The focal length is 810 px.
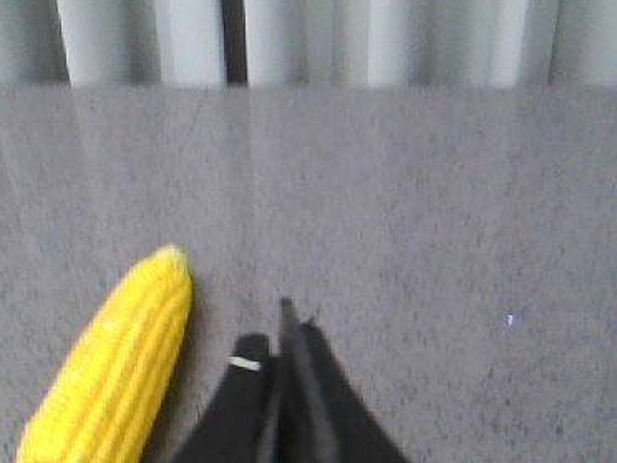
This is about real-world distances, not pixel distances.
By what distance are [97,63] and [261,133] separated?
0.211m

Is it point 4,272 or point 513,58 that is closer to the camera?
point 4,272

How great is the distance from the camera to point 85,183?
0.615 m

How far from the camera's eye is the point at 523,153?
64.8cm

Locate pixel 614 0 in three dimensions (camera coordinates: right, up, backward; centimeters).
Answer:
(26.9, 20.4, -72.6)

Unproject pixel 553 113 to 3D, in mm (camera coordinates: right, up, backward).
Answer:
(210, 102, -710)

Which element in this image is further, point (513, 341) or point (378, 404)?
point (513, 341)

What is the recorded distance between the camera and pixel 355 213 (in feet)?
1.897

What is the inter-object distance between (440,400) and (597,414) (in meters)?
0.076

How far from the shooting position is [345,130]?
68.6cm

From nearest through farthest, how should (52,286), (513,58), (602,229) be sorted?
(52,286) → (602,229) → (513,58)

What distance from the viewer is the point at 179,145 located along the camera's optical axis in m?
0.669

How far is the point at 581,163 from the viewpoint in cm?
63.4

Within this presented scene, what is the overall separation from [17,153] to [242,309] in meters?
0.282

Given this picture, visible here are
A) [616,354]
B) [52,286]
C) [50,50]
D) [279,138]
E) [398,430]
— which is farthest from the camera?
[50,50]

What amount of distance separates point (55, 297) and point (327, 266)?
17.0cm

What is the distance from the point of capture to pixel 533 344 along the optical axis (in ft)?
1.522

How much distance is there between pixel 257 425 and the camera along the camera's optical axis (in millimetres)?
88

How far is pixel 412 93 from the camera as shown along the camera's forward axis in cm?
75.1

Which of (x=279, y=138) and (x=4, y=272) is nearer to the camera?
(x=4, y=272)

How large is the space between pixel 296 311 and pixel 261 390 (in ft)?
1.285

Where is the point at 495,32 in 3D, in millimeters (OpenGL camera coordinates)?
(169, 181, -740)

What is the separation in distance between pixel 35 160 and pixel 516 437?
42.9 cm
